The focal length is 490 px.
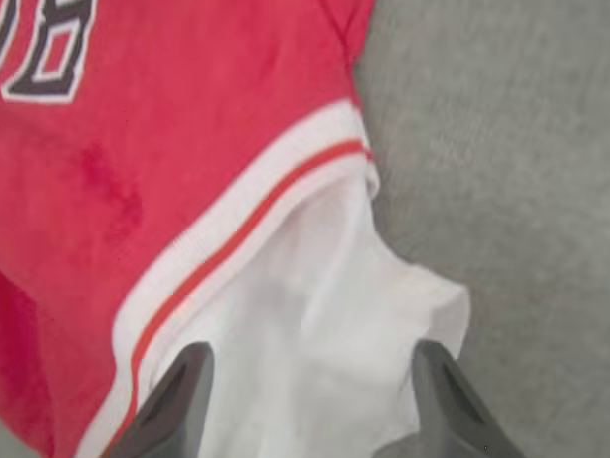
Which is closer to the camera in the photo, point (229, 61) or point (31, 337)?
point (229, 61)

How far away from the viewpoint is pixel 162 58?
0.150m

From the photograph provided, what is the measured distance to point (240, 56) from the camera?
0.140 meters

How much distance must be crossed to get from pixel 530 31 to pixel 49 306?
155mm

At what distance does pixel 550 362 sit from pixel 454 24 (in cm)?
9.0

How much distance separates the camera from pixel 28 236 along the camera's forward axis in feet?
0.491

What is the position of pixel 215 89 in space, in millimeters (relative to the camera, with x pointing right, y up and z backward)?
(-25, 39, -142)

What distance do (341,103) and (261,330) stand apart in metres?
0.061

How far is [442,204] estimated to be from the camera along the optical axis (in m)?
0.131

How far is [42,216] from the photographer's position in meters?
0.150

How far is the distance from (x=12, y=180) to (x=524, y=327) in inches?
6.06

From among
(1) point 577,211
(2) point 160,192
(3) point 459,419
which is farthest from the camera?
(2) point 160,192

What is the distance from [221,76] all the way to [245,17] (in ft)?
0.056

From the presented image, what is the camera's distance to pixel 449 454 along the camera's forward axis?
80 mm

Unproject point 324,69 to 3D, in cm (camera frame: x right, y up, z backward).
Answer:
(0.5, 4.0, -12.9)

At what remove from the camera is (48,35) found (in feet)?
0.546

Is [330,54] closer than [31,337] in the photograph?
Yes

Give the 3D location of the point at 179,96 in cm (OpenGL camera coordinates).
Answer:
(-3.6, 3.8, -14.6)

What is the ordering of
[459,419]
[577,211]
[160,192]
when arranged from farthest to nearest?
1. [160,192]
2. [577,211]
3. [459,419]

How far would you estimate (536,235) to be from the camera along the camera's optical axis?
12.4 centimetres

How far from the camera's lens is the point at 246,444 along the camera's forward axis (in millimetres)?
135

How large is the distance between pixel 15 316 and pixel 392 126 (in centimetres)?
13.8
